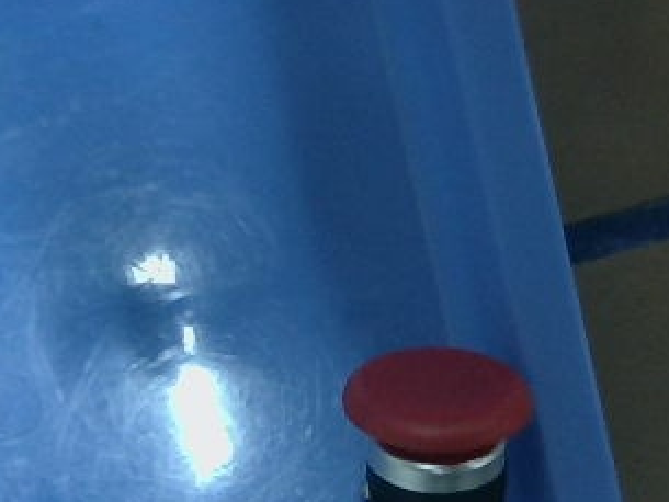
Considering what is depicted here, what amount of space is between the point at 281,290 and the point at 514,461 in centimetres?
6.5

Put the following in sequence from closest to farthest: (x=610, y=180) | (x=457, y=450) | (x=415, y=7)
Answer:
(x=457, y=450), (x=415, y=7), (x=610, y=180)

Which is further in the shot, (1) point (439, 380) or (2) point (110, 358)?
(2) point (110, 358)

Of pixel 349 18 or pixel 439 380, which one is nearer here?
pixel 439 380

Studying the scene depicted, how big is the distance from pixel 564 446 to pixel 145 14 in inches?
5.09

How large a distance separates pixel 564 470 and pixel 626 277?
5.1 cm

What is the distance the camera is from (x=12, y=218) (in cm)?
22.5

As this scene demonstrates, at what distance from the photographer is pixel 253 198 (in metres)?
0.229

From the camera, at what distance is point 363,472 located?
238 mm

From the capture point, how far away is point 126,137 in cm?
22.5

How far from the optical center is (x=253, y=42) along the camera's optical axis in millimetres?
225

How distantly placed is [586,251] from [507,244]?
3.6 centimetres

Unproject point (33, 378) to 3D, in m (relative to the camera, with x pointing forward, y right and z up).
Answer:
(0.229, -0.069, -0.029)

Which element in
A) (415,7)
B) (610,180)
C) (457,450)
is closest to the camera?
(457,450)

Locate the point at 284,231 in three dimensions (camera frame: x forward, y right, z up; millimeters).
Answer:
(230, -12, 4)

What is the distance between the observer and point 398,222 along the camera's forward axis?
9.14 inches

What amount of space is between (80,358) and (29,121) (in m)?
0.055

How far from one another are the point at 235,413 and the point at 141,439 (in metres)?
0.023

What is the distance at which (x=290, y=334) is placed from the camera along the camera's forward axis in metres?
0.233

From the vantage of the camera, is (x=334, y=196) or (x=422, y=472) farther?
(x=334, y=196)

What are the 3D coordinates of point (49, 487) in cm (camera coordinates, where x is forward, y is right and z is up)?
(23.2, -6.6, -5.5)

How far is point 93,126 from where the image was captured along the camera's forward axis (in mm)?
224

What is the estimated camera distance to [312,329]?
0.233 meters
